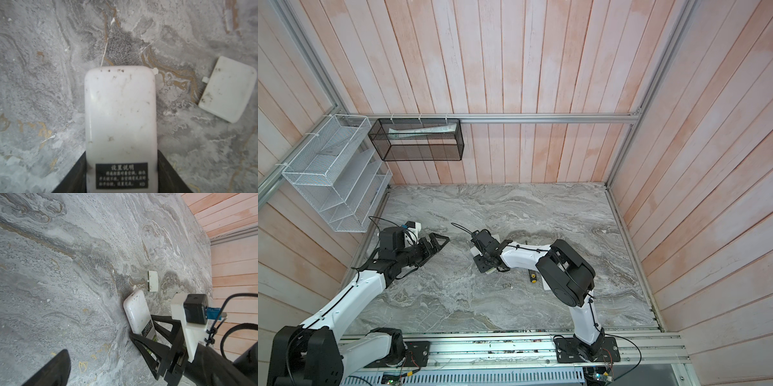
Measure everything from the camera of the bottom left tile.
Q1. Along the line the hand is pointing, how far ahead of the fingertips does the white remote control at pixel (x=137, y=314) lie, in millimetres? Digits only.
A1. 137

